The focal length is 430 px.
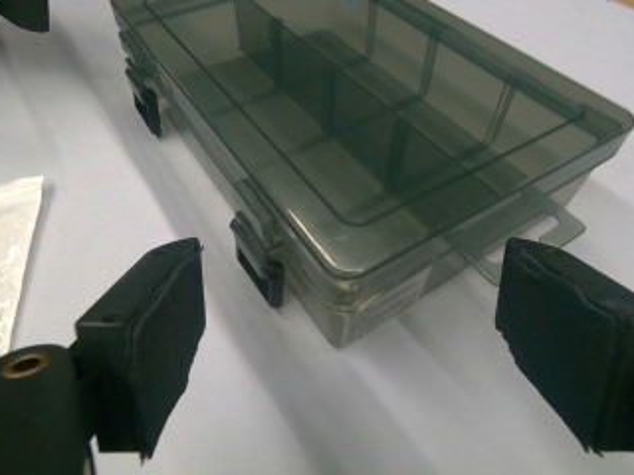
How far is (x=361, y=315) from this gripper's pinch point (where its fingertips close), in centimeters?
3.0

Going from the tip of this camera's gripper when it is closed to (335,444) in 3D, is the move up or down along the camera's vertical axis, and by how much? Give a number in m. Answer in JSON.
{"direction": "down", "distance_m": 0.057}

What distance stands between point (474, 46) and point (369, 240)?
13.1cm

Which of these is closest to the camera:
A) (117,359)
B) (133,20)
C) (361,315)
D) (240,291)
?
(117,359)

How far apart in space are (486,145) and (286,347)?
141mm

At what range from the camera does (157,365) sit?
7.0 centimetres

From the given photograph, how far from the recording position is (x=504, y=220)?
0.448ft

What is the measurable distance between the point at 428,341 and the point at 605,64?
0.228 m

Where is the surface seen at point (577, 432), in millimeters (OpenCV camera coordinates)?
(44, 33, 72)

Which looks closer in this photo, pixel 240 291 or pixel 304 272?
pixel 304 272

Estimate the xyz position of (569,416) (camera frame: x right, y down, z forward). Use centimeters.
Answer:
(4.3, 3.1, 7.4)

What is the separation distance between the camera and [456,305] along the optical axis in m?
0.161

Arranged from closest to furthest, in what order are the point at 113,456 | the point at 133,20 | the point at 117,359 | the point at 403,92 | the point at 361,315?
the point at 117,359
the point at 113,456
the point at 361,315
the point at 133,20
the point at 403,92

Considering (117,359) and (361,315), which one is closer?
(117,359)

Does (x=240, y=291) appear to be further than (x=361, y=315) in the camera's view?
Yes

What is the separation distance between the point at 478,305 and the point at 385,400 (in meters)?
0.052

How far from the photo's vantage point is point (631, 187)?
0.657ft

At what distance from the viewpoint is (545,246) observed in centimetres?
8.8

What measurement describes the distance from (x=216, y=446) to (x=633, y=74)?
11.88 inches

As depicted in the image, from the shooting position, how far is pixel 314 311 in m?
0.148

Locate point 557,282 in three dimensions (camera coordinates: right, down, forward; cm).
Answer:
(4.3, 0.8, 7.6)

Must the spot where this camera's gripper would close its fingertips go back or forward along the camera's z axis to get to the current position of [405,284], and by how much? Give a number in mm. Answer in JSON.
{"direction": "forward", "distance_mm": 27}

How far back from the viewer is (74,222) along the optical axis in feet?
0.601

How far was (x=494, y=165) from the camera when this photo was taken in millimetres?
138

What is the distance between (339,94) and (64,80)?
172 mm

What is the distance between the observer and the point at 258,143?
14.0cm

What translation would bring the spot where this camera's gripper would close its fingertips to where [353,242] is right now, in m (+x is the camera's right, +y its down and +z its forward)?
(0.002, -0.005, 0.003)
